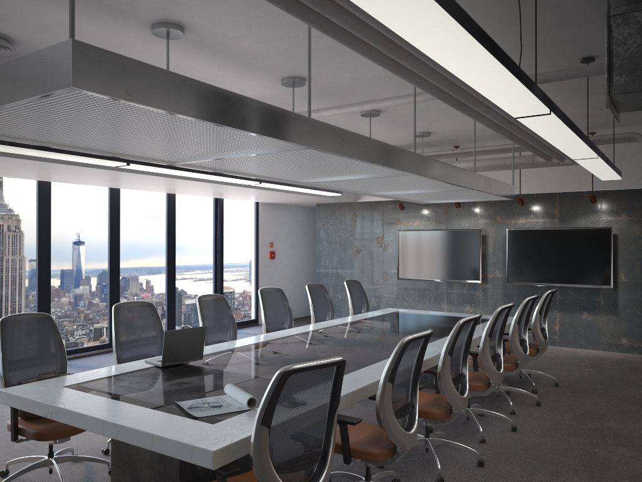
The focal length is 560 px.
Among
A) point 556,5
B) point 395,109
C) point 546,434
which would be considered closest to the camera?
point 556,5

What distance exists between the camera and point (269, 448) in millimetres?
2551

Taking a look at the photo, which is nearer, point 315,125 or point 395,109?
point 315,125

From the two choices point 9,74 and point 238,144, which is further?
point 238,144

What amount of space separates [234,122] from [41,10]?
6.95 ft

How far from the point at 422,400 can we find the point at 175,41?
353 cm

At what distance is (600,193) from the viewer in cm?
880

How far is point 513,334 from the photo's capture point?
18.3ft

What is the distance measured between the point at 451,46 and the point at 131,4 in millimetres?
2667

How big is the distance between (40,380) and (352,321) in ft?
12.0

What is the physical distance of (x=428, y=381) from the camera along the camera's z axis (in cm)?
647

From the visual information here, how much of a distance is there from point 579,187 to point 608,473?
5.90 meters

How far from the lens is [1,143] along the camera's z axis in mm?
4444

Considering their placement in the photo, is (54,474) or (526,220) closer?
(54,474)

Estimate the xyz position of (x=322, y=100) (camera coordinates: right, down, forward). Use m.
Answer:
(0.02, -1.63, 6.47)

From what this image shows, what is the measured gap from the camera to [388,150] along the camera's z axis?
4.45 metres

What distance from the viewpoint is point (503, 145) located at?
8.36m

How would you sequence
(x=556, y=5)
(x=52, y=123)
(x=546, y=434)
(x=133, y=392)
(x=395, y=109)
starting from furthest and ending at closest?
(x=395, y=109)
(x=546, y=434)
(x=556, y=5)
(x=133, y=392)
(x=52, y=123)

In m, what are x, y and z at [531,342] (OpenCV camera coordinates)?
(3.55, 1.71, 9.38)

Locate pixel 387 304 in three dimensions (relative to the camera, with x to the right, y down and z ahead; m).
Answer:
(1.31, 1.24, 10.87)

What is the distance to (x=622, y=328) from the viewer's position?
28.3ft

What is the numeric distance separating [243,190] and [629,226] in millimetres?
6033

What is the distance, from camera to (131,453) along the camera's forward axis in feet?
11.1
